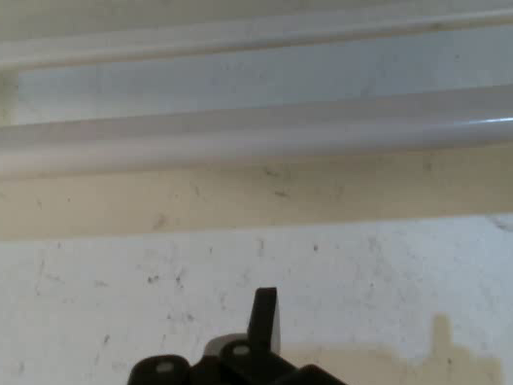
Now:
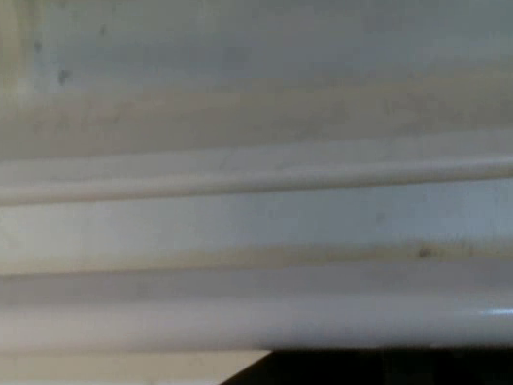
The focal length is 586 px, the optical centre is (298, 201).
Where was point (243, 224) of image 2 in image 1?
[235, 80]
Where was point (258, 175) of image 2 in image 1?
[247, 37]
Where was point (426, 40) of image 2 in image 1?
out of view
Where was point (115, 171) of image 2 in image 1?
[119, 37]
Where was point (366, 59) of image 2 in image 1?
out of view
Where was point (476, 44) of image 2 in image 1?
out of view
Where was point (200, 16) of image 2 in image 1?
out of view
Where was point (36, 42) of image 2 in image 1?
out of view
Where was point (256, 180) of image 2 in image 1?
[246, 41]
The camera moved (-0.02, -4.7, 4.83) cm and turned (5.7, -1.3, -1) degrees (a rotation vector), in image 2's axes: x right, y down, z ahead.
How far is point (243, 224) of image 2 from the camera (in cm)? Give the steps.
In image 1: (235, 80)
Lens distortion: small
Corrected for the turn = (235, 80) rotated by (-5.7, 1.3, 1) degrees = (251, 139)
Disparity in y = 139 - 224 = -85 px
Pixels from centre = 139 - 201 = -62 px
Depth = (focal length × move down - pixels from centre × move ahead) / disparity = (586 × (-4.7) - (-62) × 4.83) / (-85) = (-2754.2 - (-299.46)) / (-85) = -2454.74 / (-85) = 28.9 cm
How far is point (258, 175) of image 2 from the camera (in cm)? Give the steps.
In image 1: (247, 37)
Lens distortion: small
Corrected for the turn = (247, 37) rotated by (-5.7, 1.3, 1) degrees = (264, 98)
Disparity in y = 98 - 175 = -77 px
Pixels from centre = 98 - 201 = -103 px
Depth = (focal length × move down - pixels from centre × move ahead) / disparity = (586 × (-4.7) - (-103) × 4.83) / (-77) = (-2754.2 - (-497.49)) / (-77) = -2256.71 / (-77) = 29.3 cm
